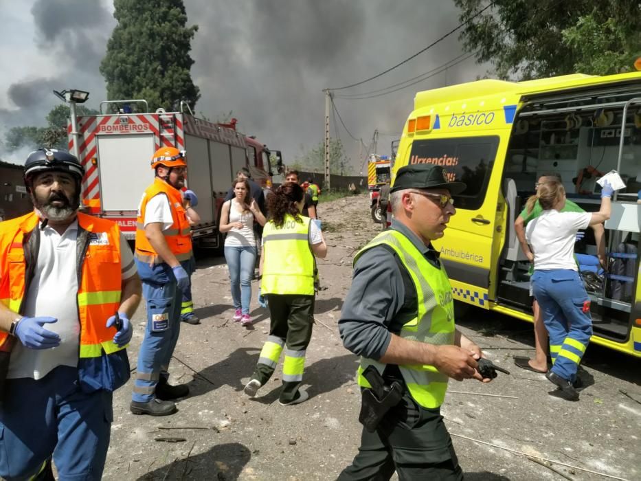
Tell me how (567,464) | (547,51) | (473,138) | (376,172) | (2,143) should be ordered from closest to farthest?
(567,464) → (473,138) → (547,51) → (376,172) → (2,143)

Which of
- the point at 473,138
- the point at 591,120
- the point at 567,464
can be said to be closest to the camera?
the point at 567,464

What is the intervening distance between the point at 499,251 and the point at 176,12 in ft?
133

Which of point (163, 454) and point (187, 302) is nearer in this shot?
point (163, 454)

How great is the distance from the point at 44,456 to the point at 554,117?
6.67 meters

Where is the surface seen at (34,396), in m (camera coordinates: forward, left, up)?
(1.93, 1.20, -0.66)

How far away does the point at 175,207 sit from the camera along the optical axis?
149 inches

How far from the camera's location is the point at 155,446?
3.20 metres

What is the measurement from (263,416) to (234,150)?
29.9ft

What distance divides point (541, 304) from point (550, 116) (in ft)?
9.98

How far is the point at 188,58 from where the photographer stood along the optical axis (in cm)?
3741

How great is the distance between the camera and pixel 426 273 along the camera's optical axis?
73.0 inches

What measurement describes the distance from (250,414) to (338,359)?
4.43 feet

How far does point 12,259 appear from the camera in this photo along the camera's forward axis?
189 centimetres

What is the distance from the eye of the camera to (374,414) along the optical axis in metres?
1.80

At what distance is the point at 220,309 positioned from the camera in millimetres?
6699

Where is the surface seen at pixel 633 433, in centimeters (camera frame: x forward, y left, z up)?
(344, -234, -144)

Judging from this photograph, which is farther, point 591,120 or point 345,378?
point 591,120

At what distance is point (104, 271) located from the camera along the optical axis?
2.09 m

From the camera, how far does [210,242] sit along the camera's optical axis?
10.3m

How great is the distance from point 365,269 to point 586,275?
4.48 m

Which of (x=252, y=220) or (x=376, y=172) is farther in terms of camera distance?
(x=376, y=172)

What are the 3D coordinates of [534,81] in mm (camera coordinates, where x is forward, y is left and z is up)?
(5000, -2323, 1729)
